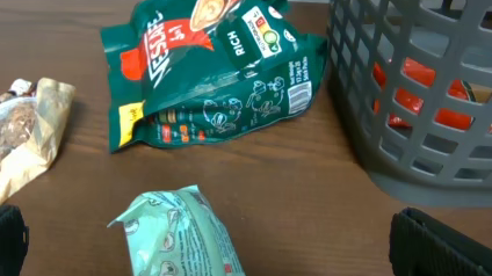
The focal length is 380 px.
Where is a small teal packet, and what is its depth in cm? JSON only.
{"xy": [187, 269], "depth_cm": 20.1}
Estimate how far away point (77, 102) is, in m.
0.39
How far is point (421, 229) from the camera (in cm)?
8.1
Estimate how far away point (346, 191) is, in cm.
30.4
